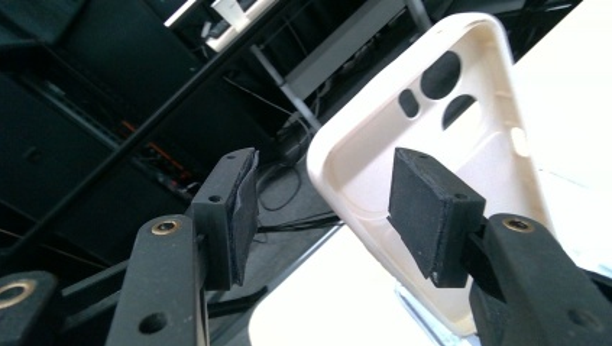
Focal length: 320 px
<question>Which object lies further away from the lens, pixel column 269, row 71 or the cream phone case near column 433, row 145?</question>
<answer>Pixel column 269, row 71.</answer>
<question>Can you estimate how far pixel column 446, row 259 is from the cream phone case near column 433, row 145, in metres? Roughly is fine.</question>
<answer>About 0.06 m.</answer>
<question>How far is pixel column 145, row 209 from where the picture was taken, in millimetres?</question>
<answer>About 1268 mm.</answer>
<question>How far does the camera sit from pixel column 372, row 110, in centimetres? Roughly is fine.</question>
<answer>About 10 cm.</answer>
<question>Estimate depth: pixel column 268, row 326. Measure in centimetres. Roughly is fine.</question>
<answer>About 31 cm.</answer>
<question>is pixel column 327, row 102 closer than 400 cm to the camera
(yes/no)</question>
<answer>Yes.</answer>
